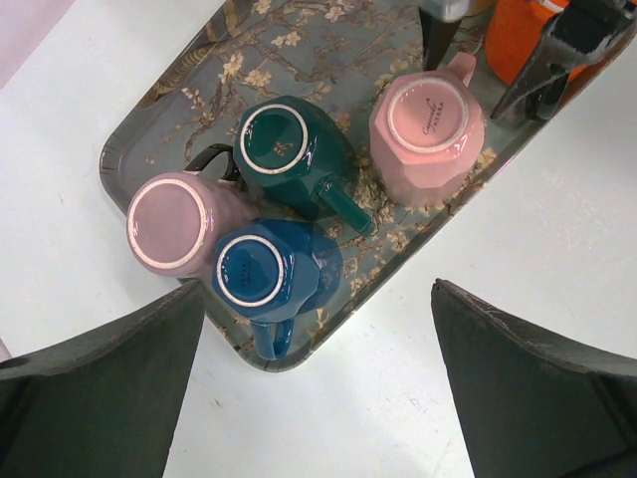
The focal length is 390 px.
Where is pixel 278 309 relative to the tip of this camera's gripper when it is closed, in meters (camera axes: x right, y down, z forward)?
(-0.027, 0.026, 0.106)

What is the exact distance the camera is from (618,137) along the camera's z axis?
1.021 feet

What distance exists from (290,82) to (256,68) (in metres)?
0.040

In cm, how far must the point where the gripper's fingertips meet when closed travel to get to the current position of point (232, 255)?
12.4

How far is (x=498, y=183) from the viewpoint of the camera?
33.1 centimetres

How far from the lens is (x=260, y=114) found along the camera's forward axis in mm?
258

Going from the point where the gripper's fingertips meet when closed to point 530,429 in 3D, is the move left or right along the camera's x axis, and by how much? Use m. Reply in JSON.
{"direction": "right", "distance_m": 0.045}

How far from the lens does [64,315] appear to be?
1.402 feet

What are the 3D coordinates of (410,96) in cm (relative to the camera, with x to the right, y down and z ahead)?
(5.5, -9.0, 24.0)

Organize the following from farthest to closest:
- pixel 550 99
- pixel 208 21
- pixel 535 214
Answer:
pixel 208 21
pixel 535 214
pixel 550 99

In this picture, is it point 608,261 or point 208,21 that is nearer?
point 608,261

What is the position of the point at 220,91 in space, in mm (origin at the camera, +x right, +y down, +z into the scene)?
(-103, -153, 394)

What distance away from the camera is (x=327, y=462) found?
34.8 centimetres

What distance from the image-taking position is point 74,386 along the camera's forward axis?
72mm

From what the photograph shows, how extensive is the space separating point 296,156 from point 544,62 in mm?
144

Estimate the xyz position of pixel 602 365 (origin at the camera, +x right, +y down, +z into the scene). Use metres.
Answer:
(0.049, 0.022, 0.068)

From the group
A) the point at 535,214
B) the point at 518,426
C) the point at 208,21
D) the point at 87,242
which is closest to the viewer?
the point at 518,426

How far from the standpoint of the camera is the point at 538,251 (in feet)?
1.049

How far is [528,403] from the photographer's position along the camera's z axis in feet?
0.264

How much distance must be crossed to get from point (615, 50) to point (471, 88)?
10.9cm

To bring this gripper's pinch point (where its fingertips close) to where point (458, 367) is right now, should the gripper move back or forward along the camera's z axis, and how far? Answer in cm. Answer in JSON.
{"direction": "back", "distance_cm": 2.9}

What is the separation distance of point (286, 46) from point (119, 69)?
19.9 centimetres

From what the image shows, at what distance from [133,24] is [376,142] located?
0.352m

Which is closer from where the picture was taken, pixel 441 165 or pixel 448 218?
pixel 441 165

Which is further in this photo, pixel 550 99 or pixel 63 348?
pixel 550 99

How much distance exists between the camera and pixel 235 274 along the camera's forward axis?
0.258 metres

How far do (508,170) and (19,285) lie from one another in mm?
534
